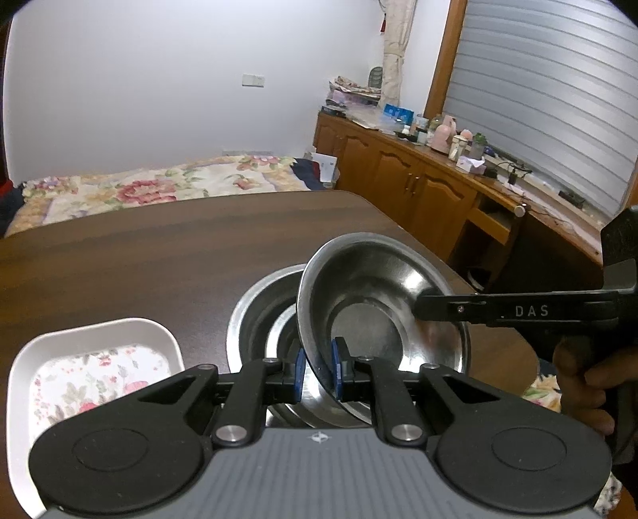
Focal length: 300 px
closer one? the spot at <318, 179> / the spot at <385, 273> the spot at <385, 273>
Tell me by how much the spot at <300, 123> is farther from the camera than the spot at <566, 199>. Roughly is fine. 1.1 metres
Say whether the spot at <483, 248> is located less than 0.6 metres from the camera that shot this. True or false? false
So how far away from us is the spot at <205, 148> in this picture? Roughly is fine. 1.9 metres
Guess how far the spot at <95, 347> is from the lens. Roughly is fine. 0.2 metres
